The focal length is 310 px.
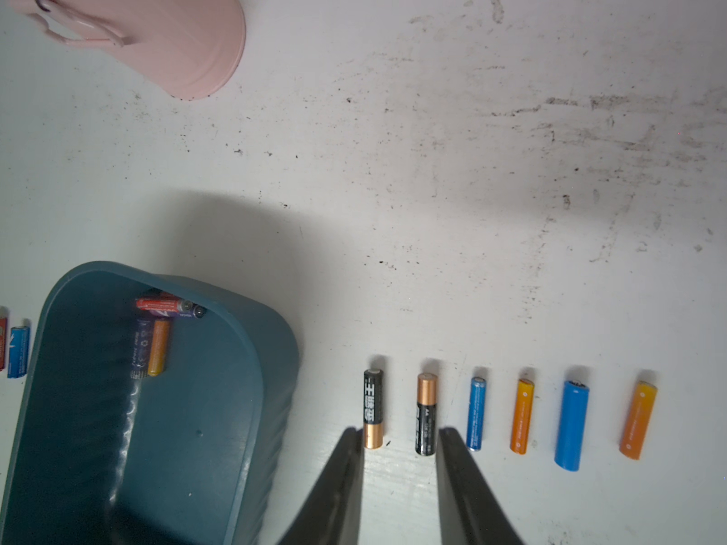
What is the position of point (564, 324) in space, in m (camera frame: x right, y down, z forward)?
(0.132, 0.032, 0.189)

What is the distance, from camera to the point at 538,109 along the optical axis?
19.3 cm

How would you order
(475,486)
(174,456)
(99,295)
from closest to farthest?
(475,486) → (99,295) → (174,456)

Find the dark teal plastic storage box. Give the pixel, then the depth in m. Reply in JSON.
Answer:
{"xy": [282, 387], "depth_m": 0.202}

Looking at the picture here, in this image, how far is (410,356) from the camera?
21.6 centimetres

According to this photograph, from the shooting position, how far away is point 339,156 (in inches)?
9.05

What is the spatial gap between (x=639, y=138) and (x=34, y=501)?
0.460 meters

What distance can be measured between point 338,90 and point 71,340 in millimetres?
250

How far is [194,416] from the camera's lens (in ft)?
0.859

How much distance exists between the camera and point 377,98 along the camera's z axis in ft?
0.730

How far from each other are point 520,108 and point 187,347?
30.2 cm

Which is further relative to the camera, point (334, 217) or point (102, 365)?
point (102, 365)

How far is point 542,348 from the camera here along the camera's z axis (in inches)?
7.58

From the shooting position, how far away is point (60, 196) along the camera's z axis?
0.985 ft

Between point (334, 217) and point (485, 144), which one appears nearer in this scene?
point (485, 144)

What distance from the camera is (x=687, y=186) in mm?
170

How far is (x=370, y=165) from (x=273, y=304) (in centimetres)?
12.3

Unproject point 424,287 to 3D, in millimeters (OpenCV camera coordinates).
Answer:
(44, 10, 213)
